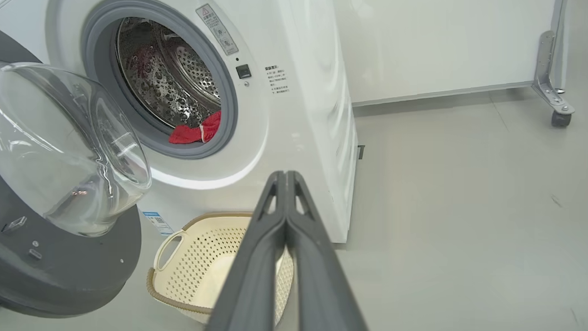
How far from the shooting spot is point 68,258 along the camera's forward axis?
28.9cm

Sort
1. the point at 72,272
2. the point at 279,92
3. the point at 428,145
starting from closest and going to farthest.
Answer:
the point at 72,272
the point at 279,92
the point at 428,145

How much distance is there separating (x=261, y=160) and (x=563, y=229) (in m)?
0.614

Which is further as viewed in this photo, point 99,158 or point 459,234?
point 459,234

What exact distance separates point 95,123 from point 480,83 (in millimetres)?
1067

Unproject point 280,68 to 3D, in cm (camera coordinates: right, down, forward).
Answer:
(-2.2, -14.9, 42.3)

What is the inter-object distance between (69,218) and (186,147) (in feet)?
0.983

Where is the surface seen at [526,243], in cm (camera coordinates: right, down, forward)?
(45.4, 15.4, 54.8)

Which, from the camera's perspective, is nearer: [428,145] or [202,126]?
[202,126]

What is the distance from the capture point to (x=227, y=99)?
0.488 m

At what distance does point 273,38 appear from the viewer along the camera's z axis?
0.401m

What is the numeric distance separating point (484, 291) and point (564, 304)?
115mm

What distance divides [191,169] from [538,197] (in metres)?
0.784

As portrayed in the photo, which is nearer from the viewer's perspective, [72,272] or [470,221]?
[72,272]

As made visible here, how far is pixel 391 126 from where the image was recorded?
1.033 m

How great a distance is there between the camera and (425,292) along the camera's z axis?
20.58 inches

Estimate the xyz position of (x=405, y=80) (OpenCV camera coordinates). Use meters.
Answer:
(0.377, -0.290, 0.974)

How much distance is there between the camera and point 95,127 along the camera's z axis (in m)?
0.394

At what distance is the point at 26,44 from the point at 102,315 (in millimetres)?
649

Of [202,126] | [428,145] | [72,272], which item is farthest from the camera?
[428,145]

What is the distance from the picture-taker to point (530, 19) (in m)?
0.794

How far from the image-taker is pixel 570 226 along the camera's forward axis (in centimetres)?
55.0

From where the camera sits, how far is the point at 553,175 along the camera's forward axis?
0.660 meters
